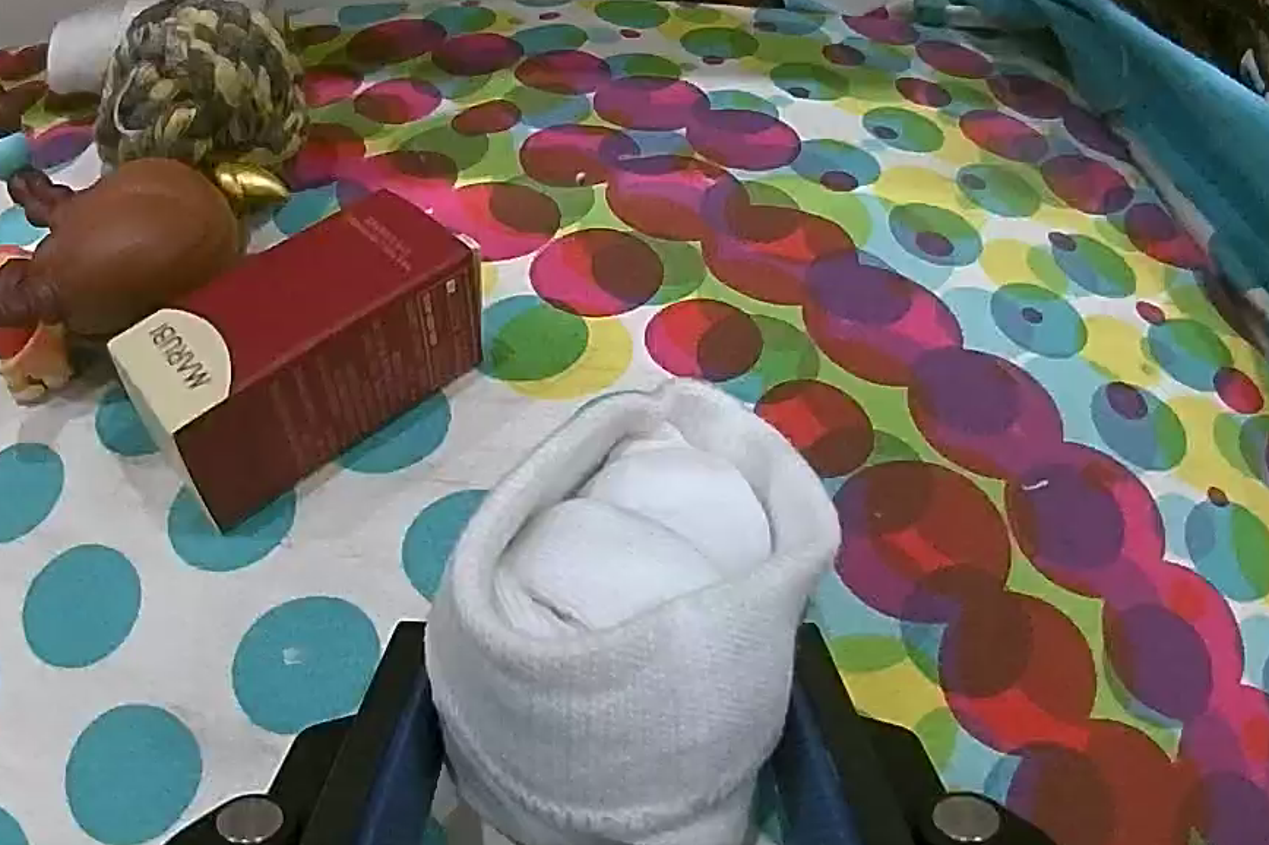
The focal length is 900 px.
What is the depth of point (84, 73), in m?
0.22
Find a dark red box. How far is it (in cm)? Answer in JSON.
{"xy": [320, 345], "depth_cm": 13.7}
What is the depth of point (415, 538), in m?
0.14
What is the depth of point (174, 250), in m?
0.15
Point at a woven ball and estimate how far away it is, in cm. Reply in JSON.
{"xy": [199, 82], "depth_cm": 16.4}
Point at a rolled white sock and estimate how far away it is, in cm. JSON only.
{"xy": [635, 610], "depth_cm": 8.8}
